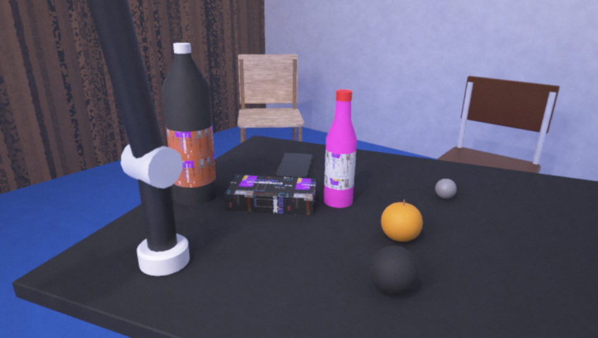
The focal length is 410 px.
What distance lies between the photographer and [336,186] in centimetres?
81.1

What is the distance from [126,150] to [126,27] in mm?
172

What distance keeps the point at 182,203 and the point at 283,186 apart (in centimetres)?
20.9

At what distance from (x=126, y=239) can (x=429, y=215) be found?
562 millimetres

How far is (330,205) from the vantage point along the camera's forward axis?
0.832 m

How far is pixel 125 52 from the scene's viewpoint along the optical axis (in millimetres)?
489

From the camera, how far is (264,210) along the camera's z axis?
801 millimetres

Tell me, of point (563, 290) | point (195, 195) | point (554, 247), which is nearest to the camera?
point (563, 290)

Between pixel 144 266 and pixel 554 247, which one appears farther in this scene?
pixel 554 247

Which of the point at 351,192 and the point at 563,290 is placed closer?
the point at 563,290

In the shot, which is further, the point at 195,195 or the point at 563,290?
the point at 195,195

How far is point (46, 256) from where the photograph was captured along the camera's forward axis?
2.041 metres

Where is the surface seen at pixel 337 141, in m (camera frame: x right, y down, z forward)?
(0.073, -0.053, 0.777)

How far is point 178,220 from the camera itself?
769 mm

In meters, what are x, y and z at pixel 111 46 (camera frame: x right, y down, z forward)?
(-0.221, -0.144, 0.482)

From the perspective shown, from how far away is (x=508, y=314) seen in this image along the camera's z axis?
54.8cm

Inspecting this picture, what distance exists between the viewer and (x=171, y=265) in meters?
0.610

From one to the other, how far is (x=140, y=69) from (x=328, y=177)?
0.424 meters

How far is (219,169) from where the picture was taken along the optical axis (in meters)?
1.008

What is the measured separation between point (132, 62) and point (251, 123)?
7.119 feet

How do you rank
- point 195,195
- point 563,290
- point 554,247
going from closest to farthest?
point 563,290
point 554,247
point 195,195

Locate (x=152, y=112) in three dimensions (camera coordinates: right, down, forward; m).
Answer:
(-0.193, -0.075, 0.539)

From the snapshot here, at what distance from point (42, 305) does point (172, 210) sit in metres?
0.226
